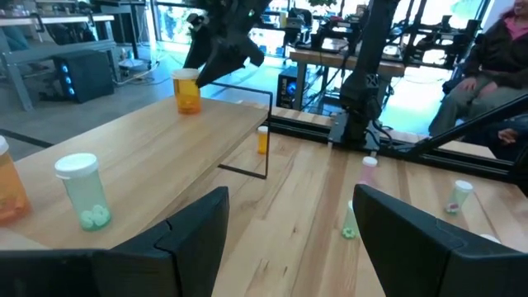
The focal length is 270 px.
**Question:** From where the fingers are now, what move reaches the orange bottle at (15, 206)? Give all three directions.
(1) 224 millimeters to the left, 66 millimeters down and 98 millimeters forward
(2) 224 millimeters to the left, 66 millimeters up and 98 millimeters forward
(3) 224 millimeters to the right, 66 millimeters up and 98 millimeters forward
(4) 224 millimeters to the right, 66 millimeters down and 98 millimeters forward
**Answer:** 1

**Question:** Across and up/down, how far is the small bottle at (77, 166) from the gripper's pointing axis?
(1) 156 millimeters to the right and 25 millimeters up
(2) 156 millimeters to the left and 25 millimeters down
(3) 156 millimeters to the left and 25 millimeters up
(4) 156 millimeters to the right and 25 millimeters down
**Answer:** 2

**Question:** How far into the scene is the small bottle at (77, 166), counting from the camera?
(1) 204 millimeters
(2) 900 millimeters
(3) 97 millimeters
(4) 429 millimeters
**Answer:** 1

